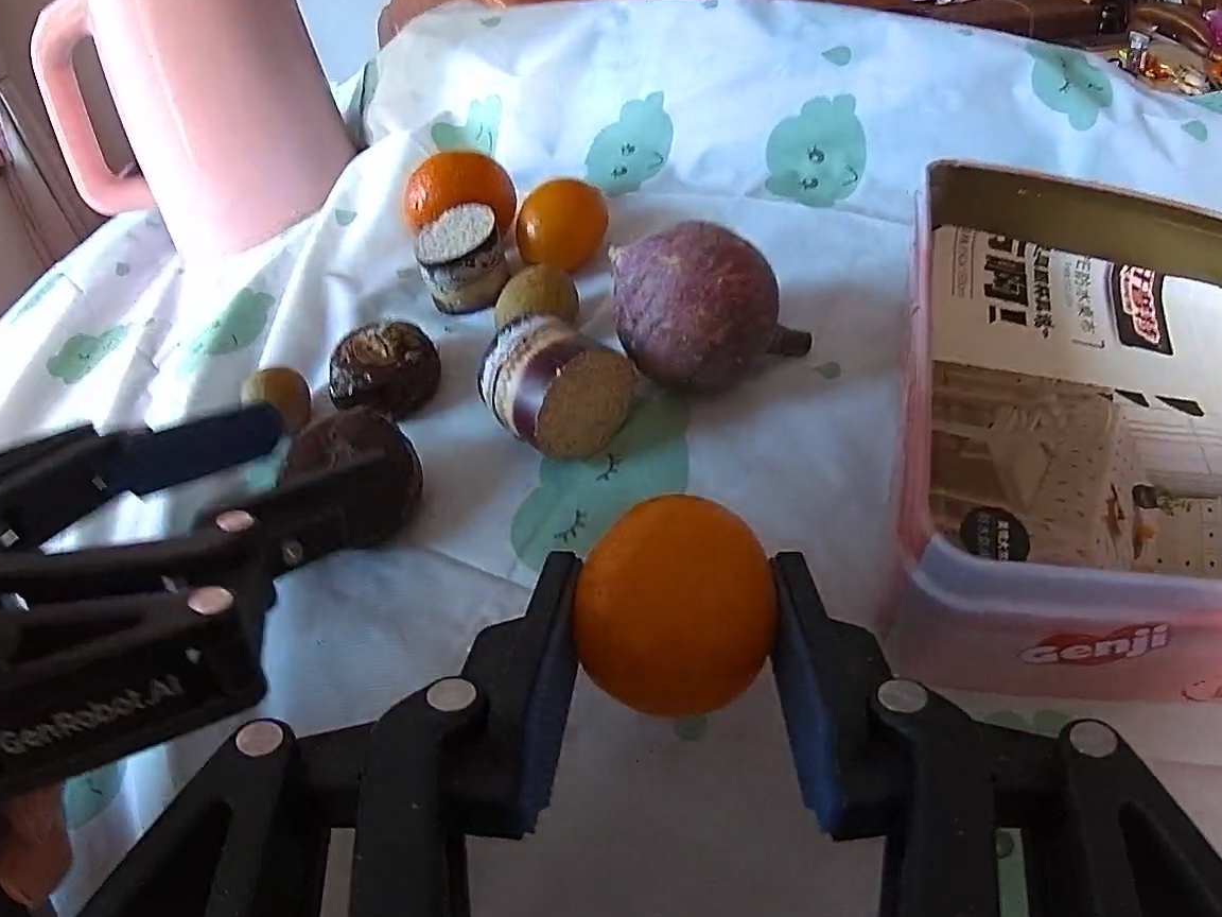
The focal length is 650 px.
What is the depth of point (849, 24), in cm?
26.6
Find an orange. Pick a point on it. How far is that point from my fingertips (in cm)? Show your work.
Where the fingertips would meet: pixel (675, 583), depth ~ 12.9 cm
Orange: pixel (676, 612), depth ~ 9.9 cm
Forward = object depth - fingertip depth = 9.9 - 12.9 = -3.0 cm
Right of the fingertips ~ 0.0 cm
Down from the fingertips ~ -0.3 cm
Straight-line distance = sqrt(forward**2 + right**2 + down**2) = sqrt((-3.0)**2 + 0.0**2 + (-0.3)**2) = 3.0 cm
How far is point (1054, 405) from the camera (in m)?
0.170
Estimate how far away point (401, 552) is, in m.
0.163
